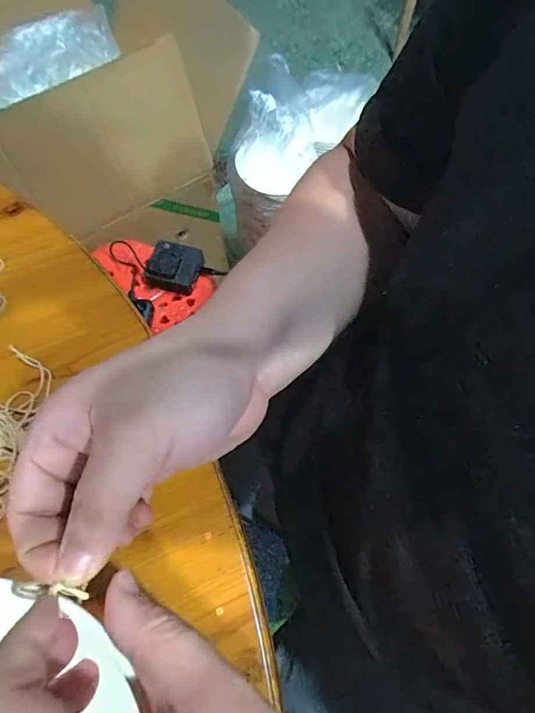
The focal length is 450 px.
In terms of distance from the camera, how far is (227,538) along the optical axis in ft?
1.045

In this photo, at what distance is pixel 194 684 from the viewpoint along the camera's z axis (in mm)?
146

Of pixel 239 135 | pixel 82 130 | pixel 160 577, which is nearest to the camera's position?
pixel 160 577

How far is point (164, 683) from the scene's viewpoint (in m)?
0.145

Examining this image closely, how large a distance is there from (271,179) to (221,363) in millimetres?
769

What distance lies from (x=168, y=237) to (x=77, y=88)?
0.339 m

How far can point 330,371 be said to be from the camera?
13.28 inches

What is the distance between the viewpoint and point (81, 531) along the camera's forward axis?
0.582 ft

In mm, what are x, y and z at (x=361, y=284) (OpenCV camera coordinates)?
(66, -51, 316)

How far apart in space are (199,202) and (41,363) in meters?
0.652

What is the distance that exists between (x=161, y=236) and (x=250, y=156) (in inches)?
9.26

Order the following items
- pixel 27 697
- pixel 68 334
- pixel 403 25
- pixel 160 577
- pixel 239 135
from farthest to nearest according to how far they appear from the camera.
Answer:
pixel 403 25 → pixel 239 135 → pixel 68 334 → pixel 160 577 → pixel 27 697

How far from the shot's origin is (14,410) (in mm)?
353

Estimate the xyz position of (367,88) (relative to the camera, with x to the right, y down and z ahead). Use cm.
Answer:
(20.9, -56.1, 94.2)

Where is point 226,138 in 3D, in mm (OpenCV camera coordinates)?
(-77, -407, 840)

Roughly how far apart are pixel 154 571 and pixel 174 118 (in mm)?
722

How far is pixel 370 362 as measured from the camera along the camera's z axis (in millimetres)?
325

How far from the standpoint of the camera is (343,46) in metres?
1.694

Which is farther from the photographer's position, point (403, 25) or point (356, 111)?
point (403, 25)

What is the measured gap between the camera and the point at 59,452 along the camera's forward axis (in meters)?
0.195

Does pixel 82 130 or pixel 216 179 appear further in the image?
pixel 216 179

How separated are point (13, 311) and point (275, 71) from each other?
75.7 cm

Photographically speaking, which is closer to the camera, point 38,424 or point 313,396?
point 38,424
